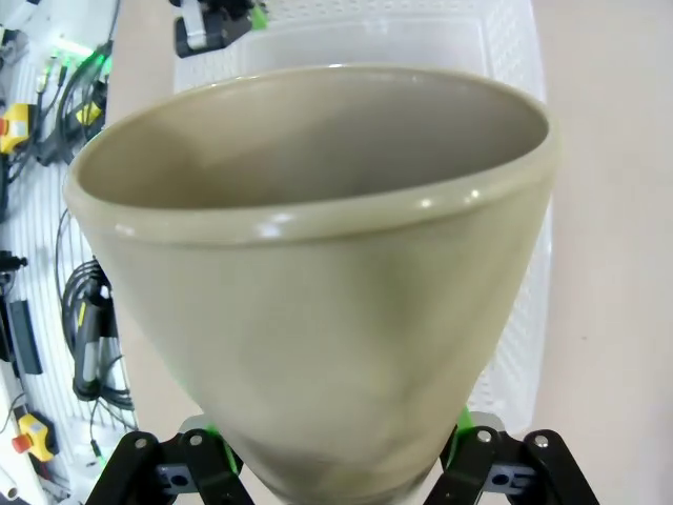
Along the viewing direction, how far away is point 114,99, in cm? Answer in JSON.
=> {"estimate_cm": 31.5}
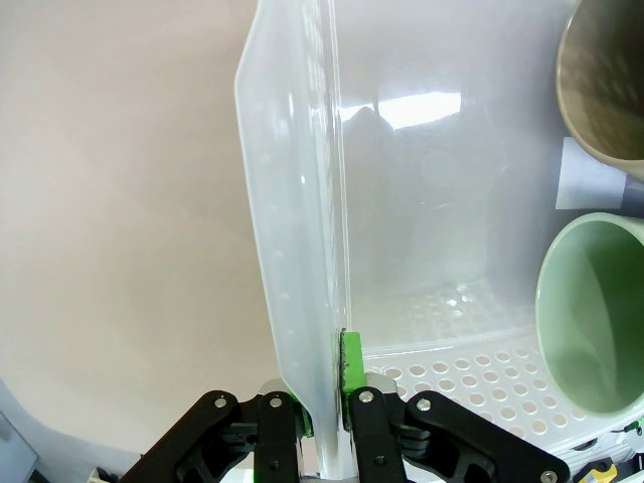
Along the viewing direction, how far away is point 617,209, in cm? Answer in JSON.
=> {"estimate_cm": 18.0}
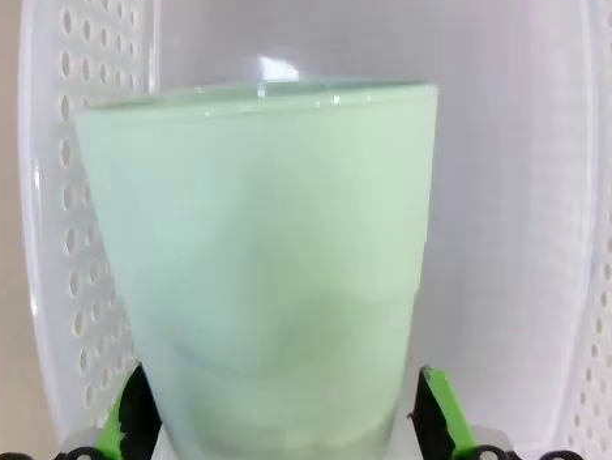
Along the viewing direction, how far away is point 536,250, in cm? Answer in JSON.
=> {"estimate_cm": 19.1}
